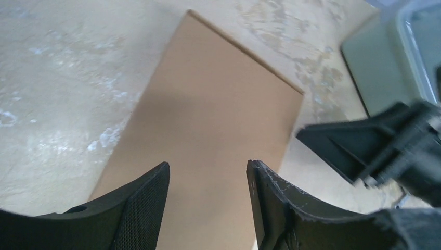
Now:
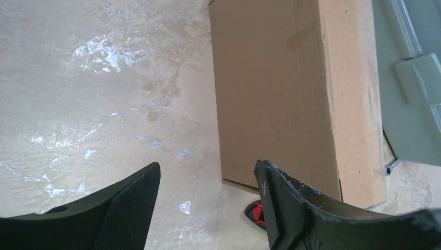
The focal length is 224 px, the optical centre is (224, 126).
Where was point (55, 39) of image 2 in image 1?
[67, 138]
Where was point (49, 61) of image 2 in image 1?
[62, 163]
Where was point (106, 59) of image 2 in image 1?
hidden
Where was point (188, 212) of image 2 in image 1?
out of view
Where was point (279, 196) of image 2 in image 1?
on the gripper
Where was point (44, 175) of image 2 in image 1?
out of view
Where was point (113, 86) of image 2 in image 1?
hidden
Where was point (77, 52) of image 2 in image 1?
[90, 148]
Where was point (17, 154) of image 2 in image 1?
out of view
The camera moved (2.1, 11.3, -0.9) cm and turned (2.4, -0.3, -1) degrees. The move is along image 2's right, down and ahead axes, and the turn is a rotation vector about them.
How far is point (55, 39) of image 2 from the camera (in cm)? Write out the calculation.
Match in image 1: (67, 138)
Lens distortion: small
With the camera's turn undone = (67, 138) rotated by (-2.4, 0.3, 1) degrees = (68, 145)
Shift in y = 145 - 39 = 106 px
Pixels from centre = 145 - 126 = 19 px
Depth = (focal length * move down - pixels from centre * move ahead) / shift = (224 * 11.3 - 19 * (-0.9)) / 106 = (2531.2 - (-17.1)) / 106 = 2548.3 / 106 = 24.0 cm
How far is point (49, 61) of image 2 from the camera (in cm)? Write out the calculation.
Match in image 1: (62, 163)
Lens distortion: small
With the camera's turn undone = (62, 163) rotated by (-2.4, 0.3, 1) degrees = (62, 170)
Shift in y = 170 - 61 = 109 px
Pixels from centre = 170 - 126 = 44 px
Depth = (focal length * move down - pixels from centre * move ahead) / shift = (224 * 11.3 - 44 * (-0.9)) / 109 = (2531.2 - (-39.6)) / 109 = 2570.8 / 109 = 23.6 cm
